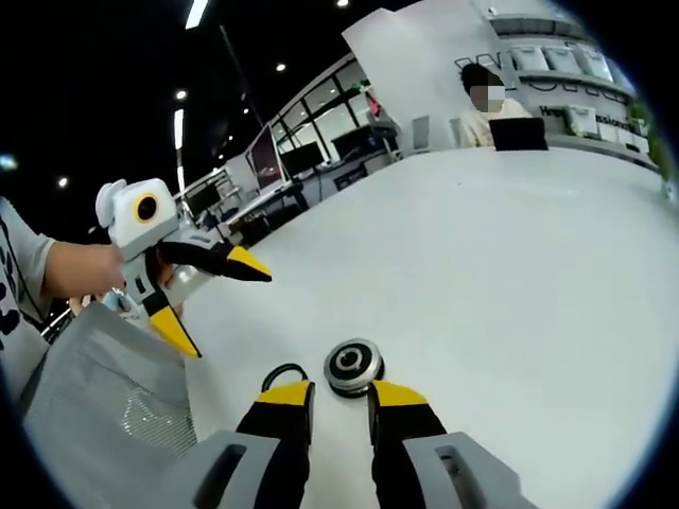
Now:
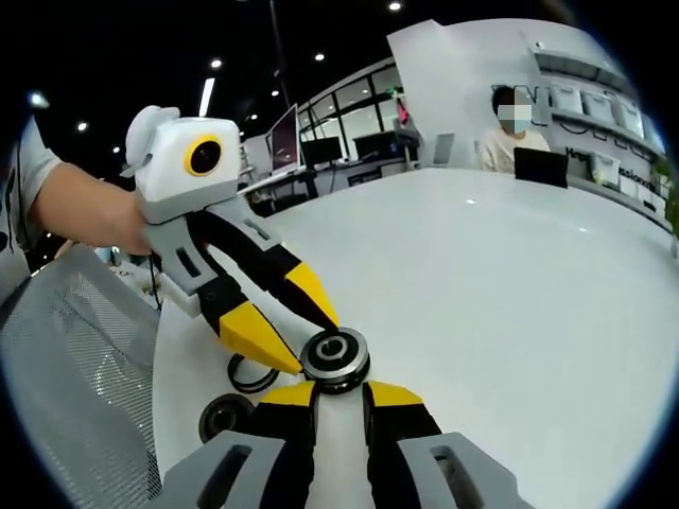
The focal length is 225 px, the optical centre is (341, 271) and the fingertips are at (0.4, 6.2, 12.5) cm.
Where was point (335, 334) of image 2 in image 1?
[350, 346]
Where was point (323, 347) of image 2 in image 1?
[341, 359]
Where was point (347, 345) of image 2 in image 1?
[362, 354]
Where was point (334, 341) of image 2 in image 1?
[350, 353]
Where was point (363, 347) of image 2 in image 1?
[376, 353]
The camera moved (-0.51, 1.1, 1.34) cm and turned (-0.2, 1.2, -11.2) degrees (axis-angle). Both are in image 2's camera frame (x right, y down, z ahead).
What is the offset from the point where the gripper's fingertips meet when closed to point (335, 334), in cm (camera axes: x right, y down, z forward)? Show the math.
In image 1: (350, 346)
Lens distortion: small
Corrected for the turn = (350, 346) rotated by (0.2, -1.2, 11.2) degrees = (331, 345)
Shift in y = 345 - 334 = 11 px
Pixels from centre = 345 - 271 = 74 px
Depth = (focal length * move down - pixels from centre * move ahead) / shift = (225 * 1.1 - 74 * 1.34) / 11 = (247.5 - 99.16) / 11 = 148.34 / 11 = 13.5 cm
Right of the camera = (x - centre x) * depth / focal length = (335 - 341) * 13.5 / 225 = -0.4 cm
Down from the camera = (y - centre y) * depth / focal length = (334 - 271) * 13.5 / 225 = 3.8 cm
From the fingertips = (right, down, depth) - fingertips = (-0.4, 3.8, 13.5) - (0.4, 6.2, 12.5) = (-0.8, -2.4, 1.0) cm
Would the fingertips close on that exact spot? no
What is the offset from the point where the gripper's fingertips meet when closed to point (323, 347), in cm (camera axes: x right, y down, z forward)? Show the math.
In image 1: (341, 359)
Lens distortion: small
Corrected for the turn = (341, 359) rotated by (0.2, -1.2, 11.2) degrees = (319, 356)
Shift in y = 356 - 347 = 9 px, too small to triangulate
Estimated depth ≈ 13.4 cm
Right of the camera ≈ -1.1 cm
Down from the camera ≈ 4.7 cm
From the fingertips = (right, down, depth) - fingertips = (-1.1, 4.7, 13.4) - (0.4, 6.2, 12.5) = (-1.5, -1.5, 0.9) cm
Would the fingertips close on that exact spot? maybe
